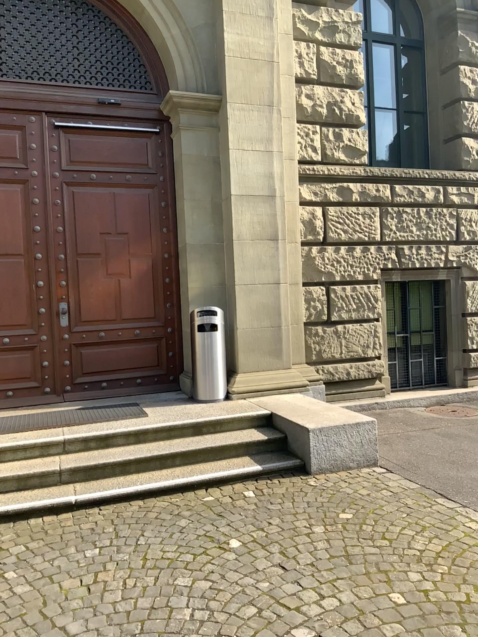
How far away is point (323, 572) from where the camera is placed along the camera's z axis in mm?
2928

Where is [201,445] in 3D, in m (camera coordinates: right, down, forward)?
(-0.33, 1.21, 4.80)

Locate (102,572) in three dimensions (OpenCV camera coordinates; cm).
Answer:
(-78, 149, 304)

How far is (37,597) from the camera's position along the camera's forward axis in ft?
9.23

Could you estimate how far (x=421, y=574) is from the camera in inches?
112

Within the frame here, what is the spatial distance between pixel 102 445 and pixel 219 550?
6.16 feet

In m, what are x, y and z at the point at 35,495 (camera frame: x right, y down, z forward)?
(-1.53, 1.38, 4.00)

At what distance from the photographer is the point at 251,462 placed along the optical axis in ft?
15.1

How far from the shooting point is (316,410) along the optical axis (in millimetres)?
4973

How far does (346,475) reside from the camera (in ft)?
14.7

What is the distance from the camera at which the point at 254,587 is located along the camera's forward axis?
2822mm

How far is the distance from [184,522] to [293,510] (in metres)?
0.78

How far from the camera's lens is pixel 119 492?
407 cm

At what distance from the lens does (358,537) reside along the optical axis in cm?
331

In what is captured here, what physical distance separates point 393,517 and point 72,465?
2.57 m
